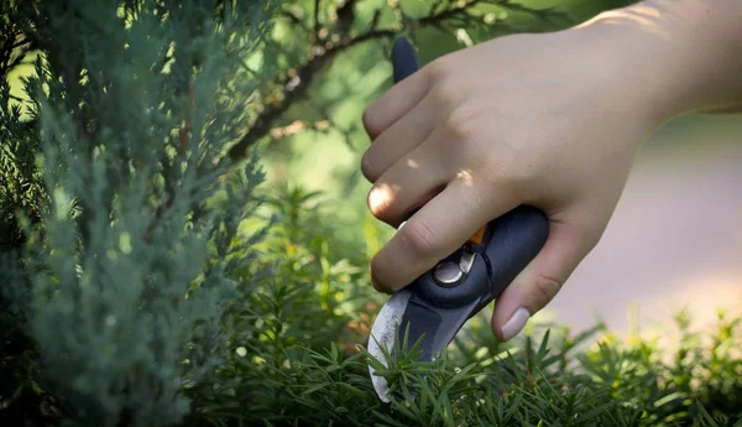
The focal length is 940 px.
how far away is the metal blade seen at (386, 337) from the pruning shears seen at (453, 272)
[inches] Just the number. 1.5
how far away is the pruning shears from the camera in this shot
[inches] Just the number. 15.0
